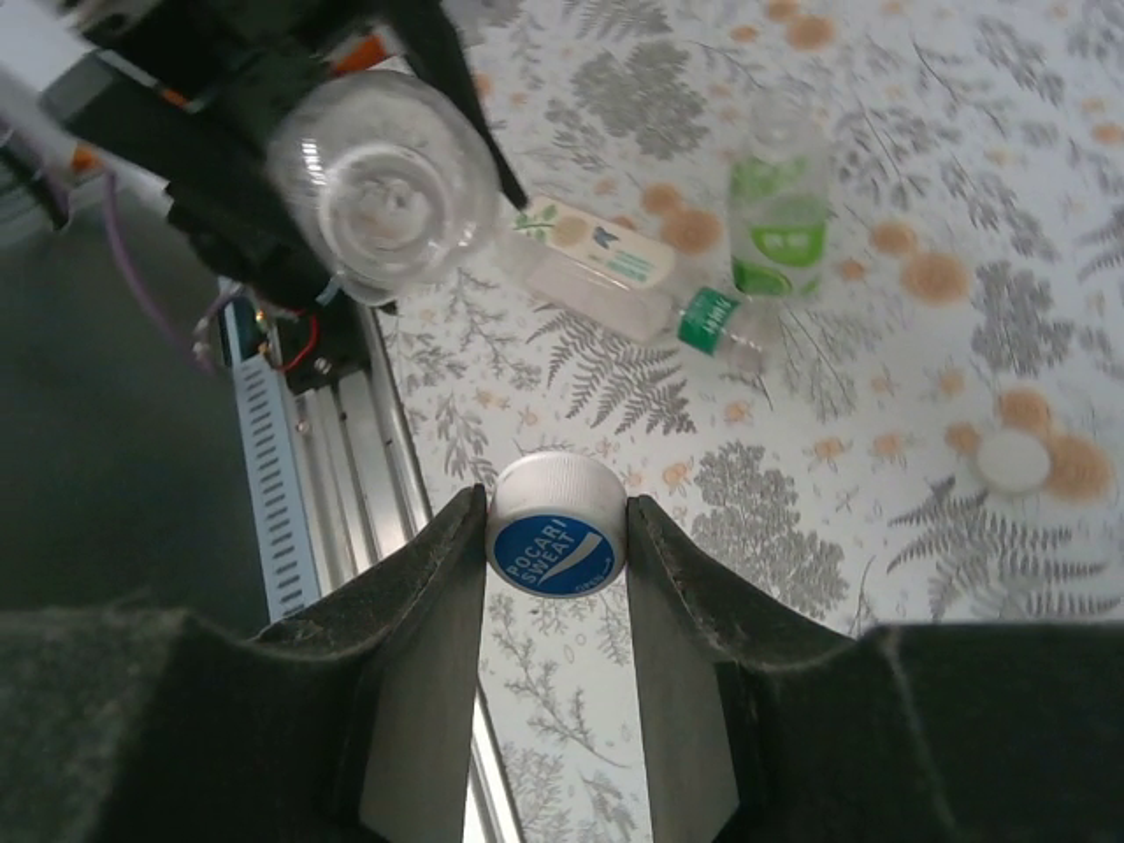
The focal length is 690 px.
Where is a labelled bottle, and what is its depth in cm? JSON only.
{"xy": [589, 260], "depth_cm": 46.3}
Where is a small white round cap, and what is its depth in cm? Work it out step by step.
Position in the image: (1014, 461)
Edges: (1001, 492), (1024, 432)
Apparent size = √((1024 - 1001)² + (492 - 432)²) = 64 px
Real size ≈ 3.8 cm
Distance = focal length · real size / apparent size = 690 · 3.8 / 64 = 41.0 cm
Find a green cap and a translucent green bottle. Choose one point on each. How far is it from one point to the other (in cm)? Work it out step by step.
Green cap: at (708, 320), depth ≈ 44.3 cm
Translucent green bottle: at (778, 220), depth ≈ 39.4 cm
Difference across the image ≈ 5.9 cm
Depth difference = 44.3 - 39.4 = 4.9 cm
Distance = √(difference across the image² + depth difference²) = √(5.9² + 4.9²) = 7.7 cm
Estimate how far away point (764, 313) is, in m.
0.443
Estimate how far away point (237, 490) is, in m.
0.535
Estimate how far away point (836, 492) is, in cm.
42.2
